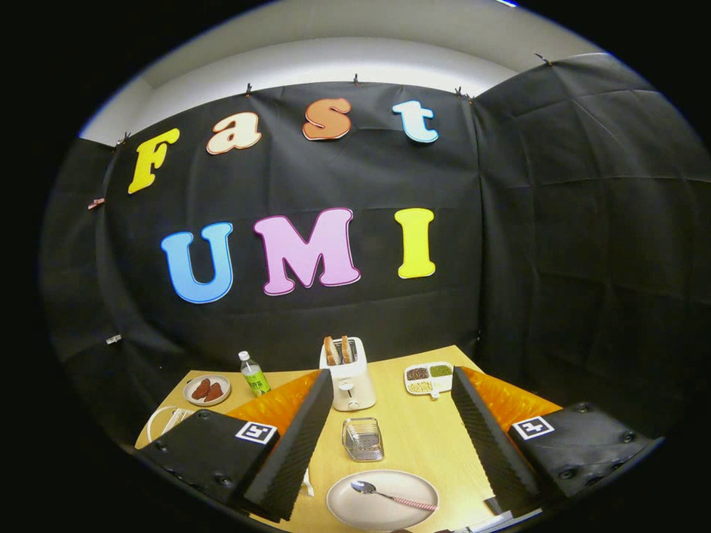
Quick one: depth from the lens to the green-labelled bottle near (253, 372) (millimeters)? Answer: 563 mm
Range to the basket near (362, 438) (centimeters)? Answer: 39.7 cm
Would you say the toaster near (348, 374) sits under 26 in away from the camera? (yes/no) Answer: yes
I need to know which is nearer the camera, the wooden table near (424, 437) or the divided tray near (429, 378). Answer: the wooden table
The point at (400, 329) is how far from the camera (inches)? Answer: 36.3 in
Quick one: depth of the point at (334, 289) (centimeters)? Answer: 86.1 cm
